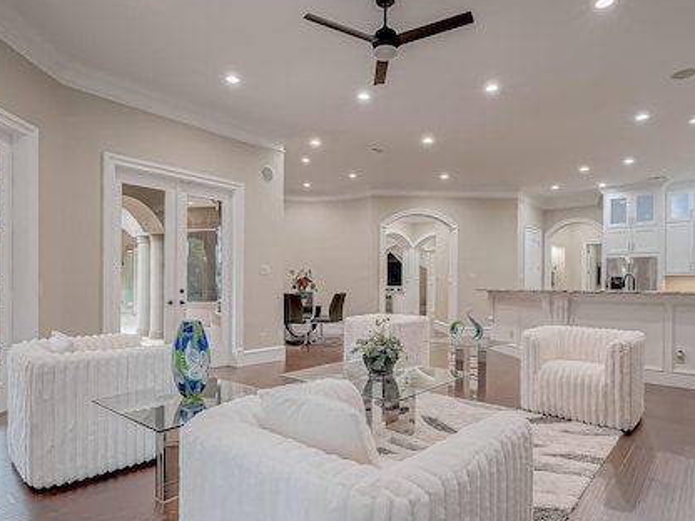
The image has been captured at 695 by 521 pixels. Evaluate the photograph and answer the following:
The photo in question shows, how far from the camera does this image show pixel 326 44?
3727 mm

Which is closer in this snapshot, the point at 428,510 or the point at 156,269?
the point at 428,510

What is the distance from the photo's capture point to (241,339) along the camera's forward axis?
5691 mm

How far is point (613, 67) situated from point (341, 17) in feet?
8.27

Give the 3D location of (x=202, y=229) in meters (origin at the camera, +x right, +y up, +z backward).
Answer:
(-1.78, 0.36, -5.53)

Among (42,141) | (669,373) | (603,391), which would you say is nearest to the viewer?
(603,391)

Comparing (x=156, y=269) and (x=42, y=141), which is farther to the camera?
(x=156, y=269)

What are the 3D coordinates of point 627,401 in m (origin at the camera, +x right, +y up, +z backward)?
(2.10, -1.07, -3.25)

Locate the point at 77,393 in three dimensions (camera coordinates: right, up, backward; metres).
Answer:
(-1.50, -0.75, -2.45)

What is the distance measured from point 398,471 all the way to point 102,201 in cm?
448

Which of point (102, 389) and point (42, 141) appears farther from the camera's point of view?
point (42, 141)

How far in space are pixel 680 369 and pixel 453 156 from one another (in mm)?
4096

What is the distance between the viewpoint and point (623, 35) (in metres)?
3.53

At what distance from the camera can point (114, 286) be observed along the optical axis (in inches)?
179

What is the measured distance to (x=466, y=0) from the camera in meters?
3.14

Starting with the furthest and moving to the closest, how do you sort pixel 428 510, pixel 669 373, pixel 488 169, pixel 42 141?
pixel 488 169 > pixel 669 373 > pixel 42 141 > pixel 428 510

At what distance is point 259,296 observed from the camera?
19.6 ft

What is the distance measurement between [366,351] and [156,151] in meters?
3.42

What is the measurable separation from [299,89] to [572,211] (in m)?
8.30

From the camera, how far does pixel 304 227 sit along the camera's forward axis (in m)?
9.96

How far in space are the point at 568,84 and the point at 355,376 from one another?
3.52 meters

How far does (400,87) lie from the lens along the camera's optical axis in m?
4.54

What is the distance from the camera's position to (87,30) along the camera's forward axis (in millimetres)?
3641
